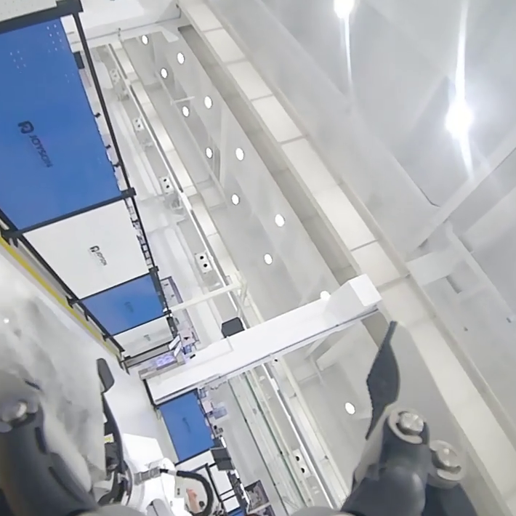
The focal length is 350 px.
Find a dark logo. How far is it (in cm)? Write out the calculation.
Position in the image: (26, 128)
Edges: (23, 121), (46, 166)
Size in the image = √((46 − 23)² + (166 − 121)²) = 51 px
True size ≈ 33.6 cm
Distance = focal length × true size / size in the image = 350 × 33.6 / 51 = 230.6 cm
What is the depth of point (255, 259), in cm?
749.5
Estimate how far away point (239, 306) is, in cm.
746.1
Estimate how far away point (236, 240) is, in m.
7.515
